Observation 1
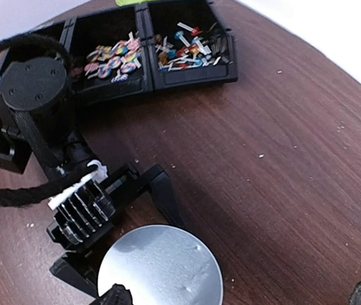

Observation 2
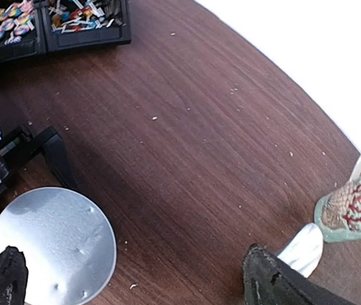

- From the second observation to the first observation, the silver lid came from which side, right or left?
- left
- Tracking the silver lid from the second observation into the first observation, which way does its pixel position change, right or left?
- right
